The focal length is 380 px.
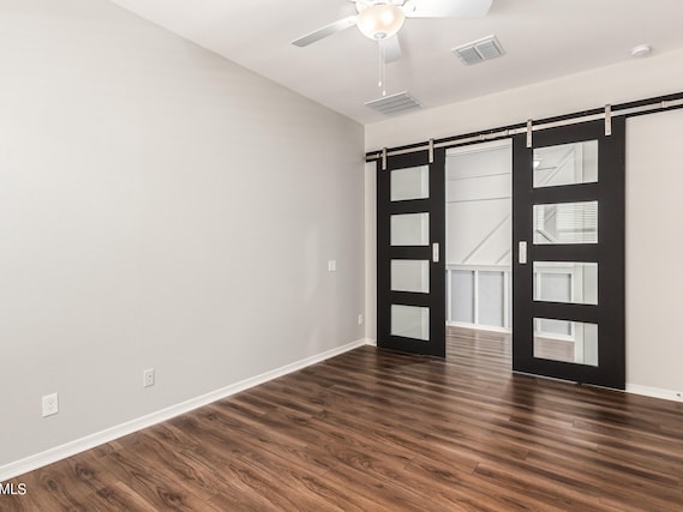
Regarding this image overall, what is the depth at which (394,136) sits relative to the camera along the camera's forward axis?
4851 millimetres

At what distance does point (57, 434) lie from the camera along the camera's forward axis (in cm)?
228

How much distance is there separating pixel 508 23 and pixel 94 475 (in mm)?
3983

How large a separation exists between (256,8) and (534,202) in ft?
9.77

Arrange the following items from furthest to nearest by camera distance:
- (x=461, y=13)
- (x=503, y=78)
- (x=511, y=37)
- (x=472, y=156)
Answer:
(x=472, y=156) > (x=503, y=78) > (x=511, y=37) > (x=461, y=13)

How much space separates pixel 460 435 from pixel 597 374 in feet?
5.82

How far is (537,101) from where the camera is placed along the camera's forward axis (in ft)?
12.7

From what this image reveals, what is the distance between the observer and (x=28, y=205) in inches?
84.6

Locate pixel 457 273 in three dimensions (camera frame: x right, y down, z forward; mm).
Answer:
(1899, 295, 6375)

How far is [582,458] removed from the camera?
2.35 meters

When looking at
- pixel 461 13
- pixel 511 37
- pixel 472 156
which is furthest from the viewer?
pixel 472 156

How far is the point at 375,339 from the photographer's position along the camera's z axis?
16.6ft

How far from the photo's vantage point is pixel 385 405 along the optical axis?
123 inches

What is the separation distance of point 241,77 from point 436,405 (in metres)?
3.28

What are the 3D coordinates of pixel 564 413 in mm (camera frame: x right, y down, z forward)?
(1691, 1194, 2987)

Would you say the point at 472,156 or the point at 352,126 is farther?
the point at 472,156

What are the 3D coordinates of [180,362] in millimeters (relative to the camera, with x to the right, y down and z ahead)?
(-1263, 836, 2957)

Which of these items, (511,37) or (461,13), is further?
(511,37)

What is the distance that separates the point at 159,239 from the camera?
2.81 m

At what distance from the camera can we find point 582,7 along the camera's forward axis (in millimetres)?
2668

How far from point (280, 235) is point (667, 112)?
3485 mm

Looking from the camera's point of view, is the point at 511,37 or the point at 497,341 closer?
the point at 511,37

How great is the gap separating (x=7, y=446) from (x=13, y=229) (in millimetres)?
1223
